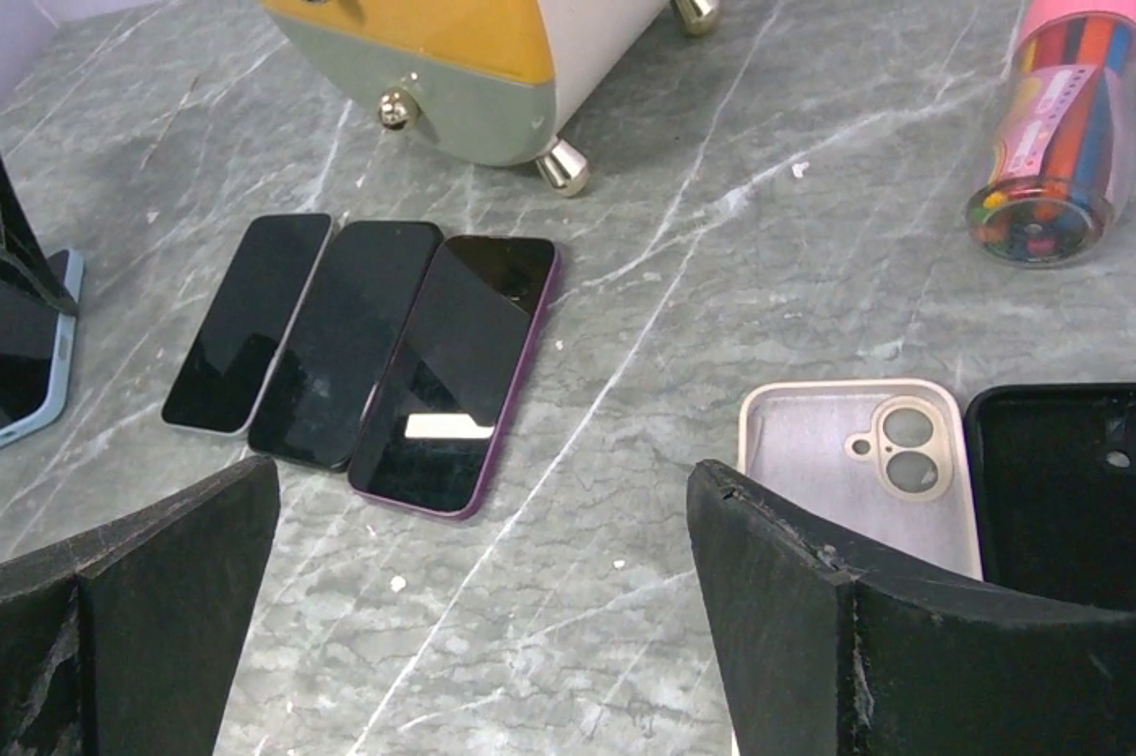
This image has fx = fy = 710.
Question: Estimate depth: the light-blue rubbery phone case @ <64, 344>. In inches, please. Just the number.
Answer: 18

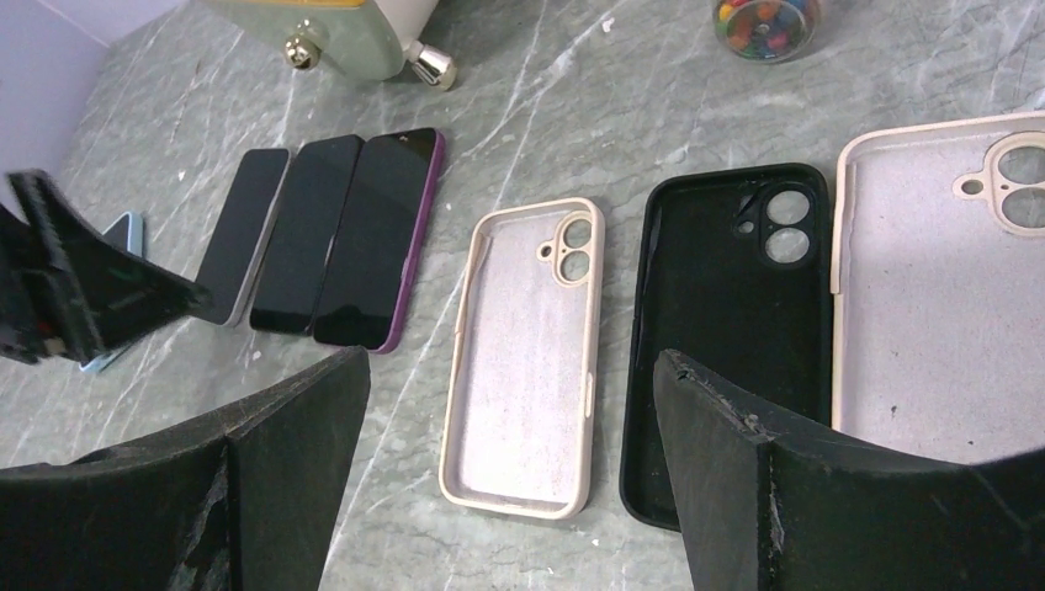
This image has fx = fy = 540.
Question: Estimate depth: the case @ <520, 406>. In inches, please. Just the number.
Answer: 10

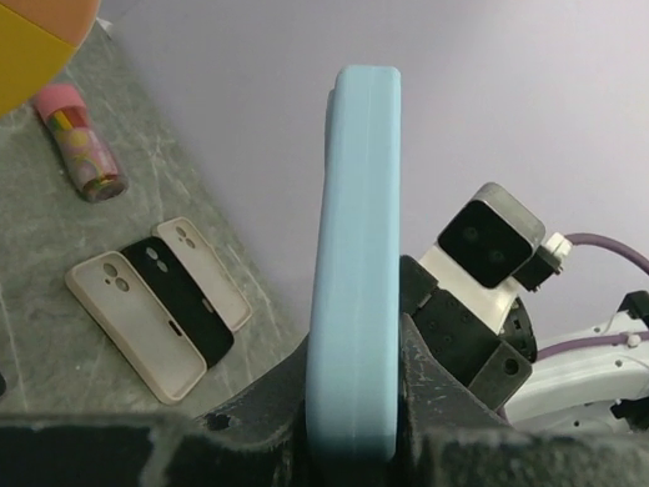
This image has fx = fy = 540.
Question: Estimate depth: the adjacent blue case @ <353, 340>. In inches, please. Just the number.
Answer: 3

